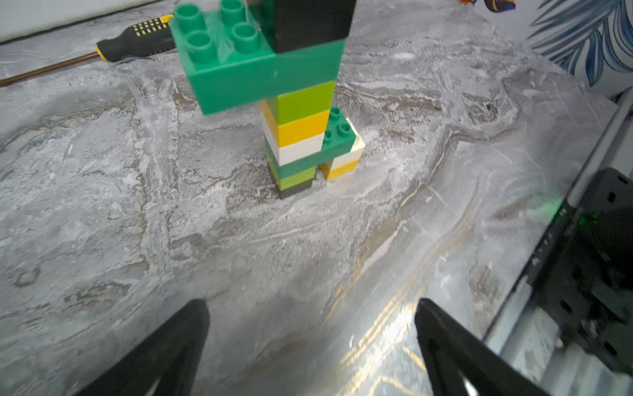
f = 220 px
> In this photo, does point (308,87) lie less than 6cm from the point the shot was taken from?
no
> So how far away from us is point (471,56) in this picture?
32.3cm
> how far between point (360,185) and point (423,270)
8.8cm
